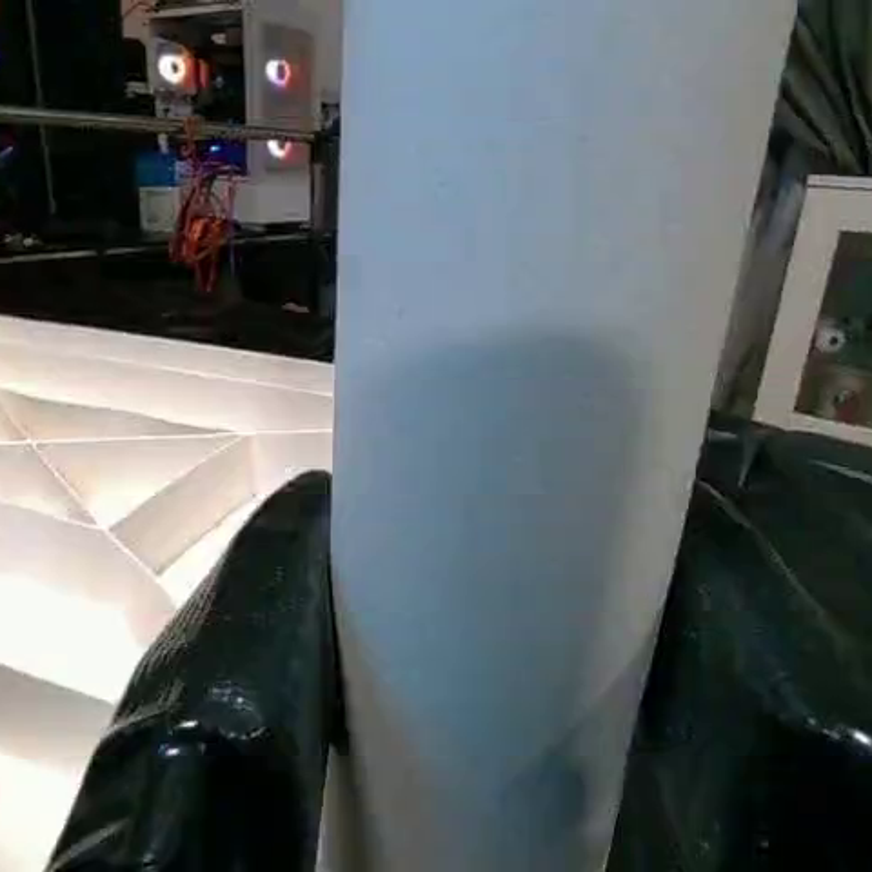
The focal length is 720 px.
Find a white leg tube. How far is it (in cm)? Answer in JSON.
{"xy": [551, 158], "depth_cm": 5.5}
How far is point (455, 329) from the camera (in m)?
0.061
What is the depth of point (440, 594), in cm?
7.1
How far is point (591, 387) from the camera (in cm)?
6.2
